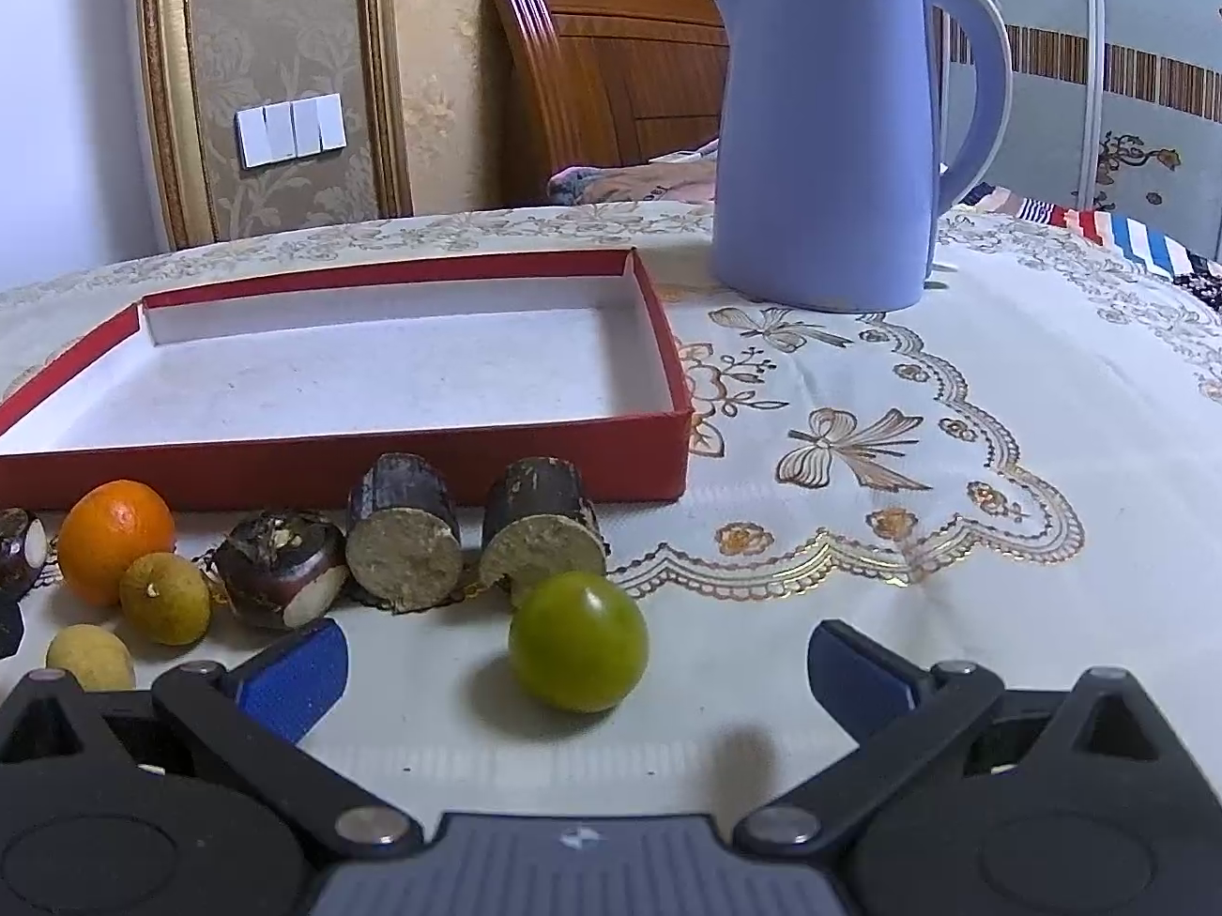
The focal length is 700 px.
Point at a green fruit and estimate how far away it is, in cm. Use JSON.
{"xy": [578, 636], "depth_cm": 15.3}
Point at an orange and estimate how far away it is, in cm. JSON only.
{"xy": [119, 522], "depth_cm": 18.3}
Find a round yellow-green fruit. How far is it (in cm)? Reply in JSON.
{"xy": [166, 594], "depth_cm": 17.2}
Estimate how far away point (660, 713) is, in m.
0.162
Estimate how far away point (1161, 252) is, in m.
1.292
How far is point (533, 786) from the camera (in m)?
0.144
